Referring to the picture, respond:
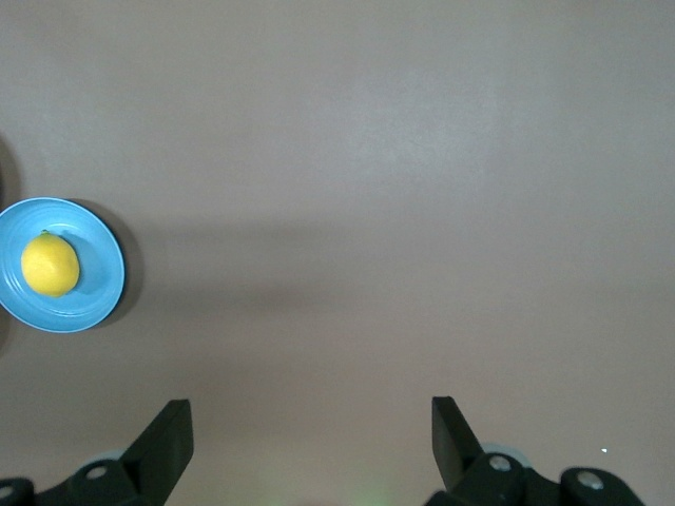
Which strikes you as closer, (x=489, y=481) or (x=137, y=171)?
(x=489, y=481)

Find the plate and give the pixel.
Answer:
(101, 273)

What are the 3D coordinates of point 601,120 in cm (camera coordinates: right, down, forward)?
(36.2, -18.5, 55.9)

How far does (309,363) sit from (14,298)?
43.9 cm

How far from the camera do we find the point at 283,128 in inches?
22.12

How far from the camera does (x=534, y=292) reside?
60.7 cm

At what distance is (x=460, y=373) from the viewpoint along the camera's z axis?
63.1 centimetres

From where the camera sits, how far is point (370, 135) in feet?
1.849

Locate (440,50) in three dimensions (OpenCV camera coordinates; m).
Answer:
(0.134, -0.274, 0.542)

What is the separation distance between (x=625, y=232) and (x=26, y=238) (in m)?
0.868

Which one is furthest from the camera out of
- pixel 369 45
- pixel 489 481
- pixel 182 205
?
pixel 182 205

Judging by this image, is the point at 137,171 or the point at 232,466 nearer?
the point at 137,171

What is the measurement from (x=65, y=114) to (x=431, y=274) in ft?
1.843

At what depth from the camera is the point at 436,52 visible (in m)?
0.543

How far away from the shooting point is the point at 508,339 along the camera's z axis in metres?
0.620

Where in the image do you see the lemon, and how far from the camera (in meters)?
(49, 266), 0.534 meters

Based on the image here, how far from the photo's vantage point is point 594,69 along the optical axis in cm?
54.6

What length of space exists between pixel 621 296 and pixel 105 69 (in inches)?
31.74

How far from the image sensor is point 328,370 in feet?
2.066
